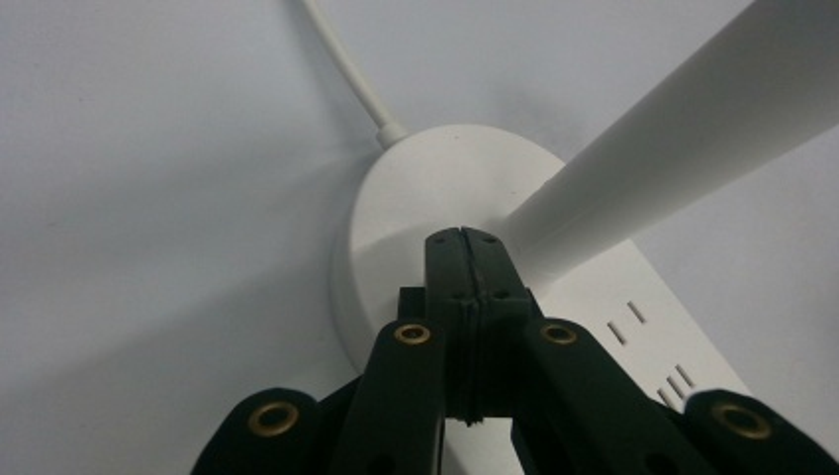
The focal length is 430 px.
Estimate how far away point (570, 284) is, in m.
0.13
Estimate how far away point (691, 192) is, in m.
0.08
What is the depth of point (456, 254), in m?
0.09
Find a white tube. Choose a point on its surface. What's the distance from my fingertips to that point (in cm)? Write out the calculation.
Where the fingertips would meet: at (456, 266), depth ≈ 11.4 cm
White tube: at (745, 103), depth ≈ 6.2 cm
Ahead = object depth − fingertip depth = 6.2 − 11.4 = -5.2 cm
Right of the fingertips ≈ 3.8 cm
Down from the fingertips ≈ -2.7 cm
Total distance = √(ahead² + right² + down²) = √((-5.2)² + 3.8² + (-2.7)²) = 7.0 cm
